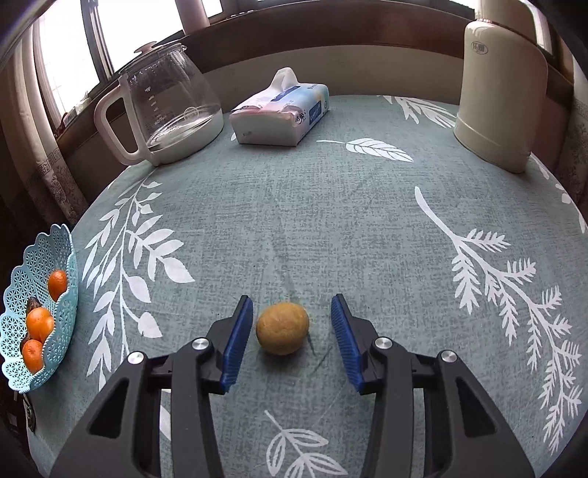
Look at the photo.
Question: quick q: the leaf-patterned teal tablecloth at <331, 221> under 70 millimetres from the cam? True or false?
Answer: false

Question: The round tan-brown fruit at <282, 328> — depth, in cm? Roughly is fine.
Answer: 10 centimetres from the camera.

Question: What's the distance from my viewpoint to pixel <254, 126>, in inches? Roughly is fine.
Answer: It's about 10 inches away.

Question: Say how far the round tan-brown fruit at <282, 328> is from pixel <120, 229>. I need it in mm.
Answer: Best guess: 240 millimetres.

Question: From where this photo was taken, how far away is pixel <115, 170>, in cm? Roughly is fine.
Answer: Around 60 centimetres.

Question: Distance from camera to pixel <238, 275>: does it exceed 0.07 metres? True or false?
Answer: true

